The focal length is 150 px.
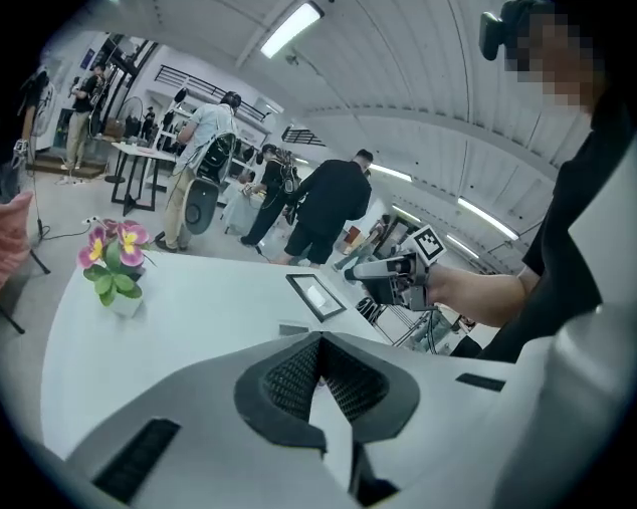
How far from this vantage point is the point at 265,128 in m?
2.471

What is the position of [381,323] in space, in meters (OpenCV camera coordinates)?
(1.029, 1.139, 2.246)

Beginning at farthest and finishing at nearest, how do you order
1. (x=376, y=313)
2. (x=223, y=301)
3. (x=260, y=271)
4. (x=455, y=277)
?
(x=376, y=313)
(x=260, y=271)
(x=223, y=301)
(x=455, y=277)

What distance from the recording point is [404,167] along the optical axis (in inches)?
118.17

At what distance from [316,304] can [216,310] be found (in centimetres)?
29.7

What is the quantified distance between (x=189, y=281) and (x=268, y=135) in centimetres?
371.5

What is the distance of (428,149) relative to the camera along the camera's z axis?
76.04 inches

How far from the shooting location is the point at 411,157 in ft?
8.133

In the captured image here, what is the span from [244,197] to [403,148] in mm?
3020

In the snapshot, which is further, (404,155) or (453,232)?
(453,232)

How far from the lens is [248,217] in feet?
6.828

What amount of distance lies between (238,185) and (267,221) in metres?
0.811

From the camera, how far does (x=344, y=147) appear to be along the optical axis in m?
3.844

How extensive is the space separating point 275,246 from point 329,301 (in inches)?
92.92

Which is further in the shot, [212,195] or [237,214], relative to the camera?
[237,214]

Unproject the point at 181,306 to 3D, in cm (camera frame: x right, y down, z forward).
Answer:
(-25.5, 9.7, 21.6)

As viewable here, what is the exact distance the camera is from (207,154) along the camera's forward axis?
97.1 centimetres

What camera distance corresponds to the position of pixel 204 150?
3.042ft

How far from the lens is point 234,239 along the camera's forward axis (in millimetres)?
2082

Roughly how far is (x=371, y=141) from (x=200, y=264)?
3.864 meters

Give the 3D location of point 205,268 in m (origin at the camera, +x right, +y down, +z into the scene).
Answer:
(-0.286, 0.036, 0.331)

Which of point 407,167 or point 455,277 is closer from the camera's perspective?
point 455,277

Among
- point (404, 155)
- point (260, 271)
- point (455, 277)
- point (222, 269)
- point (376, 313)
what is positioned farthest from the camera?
point (404, 155)
